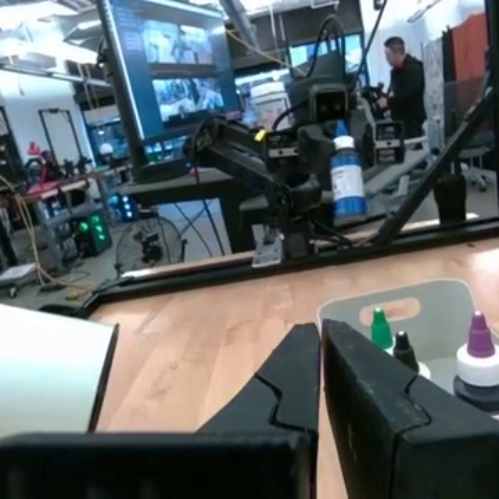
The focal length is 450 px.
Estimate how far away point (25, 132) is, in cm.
463.1
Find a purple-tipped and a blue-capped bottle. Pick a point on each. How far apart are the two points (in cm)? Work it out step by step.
Purple-tipped: pixel (481, 347), depth ≈ 25.5 cm
Blue-capped bottle: pixel (348, 191), depth ≈ 50.0 cm
Gap across the image ≈ 12.7 cm
Depth gap = 50.0 - 25.5 = 24.5 cm
Straight-line distance = √(gap across the image² + depth gap²) = √(12.7² + 24.5²) = 27.6 cm
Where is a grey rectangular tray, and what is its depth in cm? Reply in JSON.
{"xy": [429, 307], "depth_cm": 42.4}
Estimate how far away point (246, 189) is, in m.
1.141
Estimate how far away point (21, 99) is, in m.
4.612
